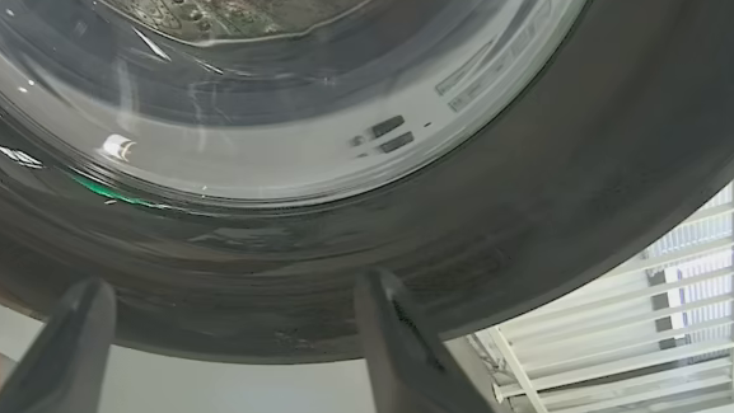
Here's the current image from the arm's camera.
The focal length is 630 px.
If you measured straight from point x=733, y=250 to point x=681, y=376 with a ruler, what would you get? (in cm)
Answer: Roughly 68 cm in a straight line.
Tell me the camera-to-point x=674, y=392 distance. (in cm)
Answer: Roughly 231 cm.
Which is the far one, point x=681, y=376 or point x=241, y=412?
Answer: Probably point x=681, y=376.
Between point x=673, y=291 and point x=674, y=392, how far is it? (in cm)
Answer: About 57 cm apart.
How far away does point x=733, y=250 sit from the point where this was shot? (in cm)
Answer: Close to 176 cm.
